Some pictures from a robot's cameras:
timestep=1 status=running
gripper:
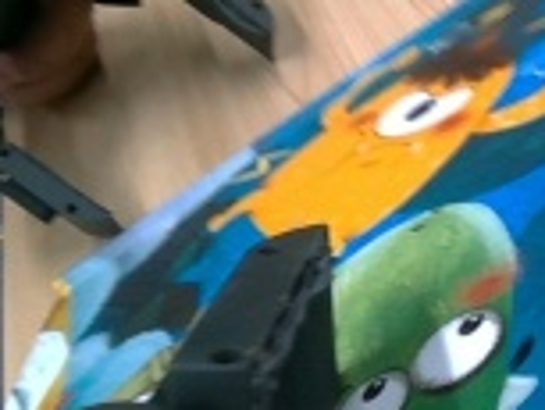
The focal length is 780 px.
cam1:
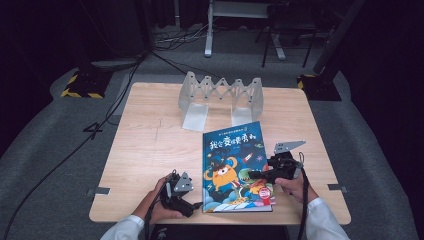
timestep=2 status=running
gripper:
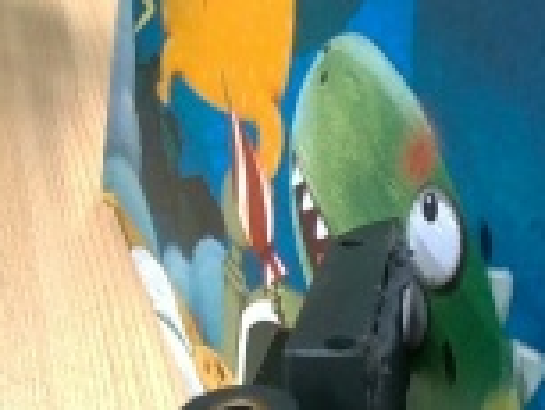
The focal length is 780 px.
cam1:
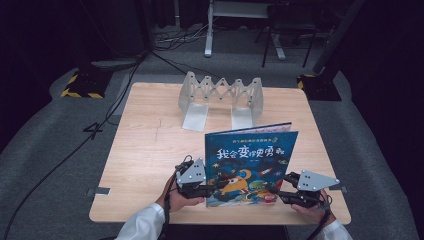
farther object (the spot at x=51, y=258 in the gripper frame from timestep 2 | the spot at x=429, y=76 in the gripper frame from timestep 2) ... the spot at x=51, y=258 in the gripper frame from timestep 2
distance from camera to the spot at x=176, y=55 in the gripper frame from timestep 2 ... 206 mm
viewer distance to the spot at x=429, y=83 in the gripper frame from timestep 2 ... 98 mm
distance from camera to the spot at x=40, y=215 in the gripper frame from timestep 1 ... 264 mm
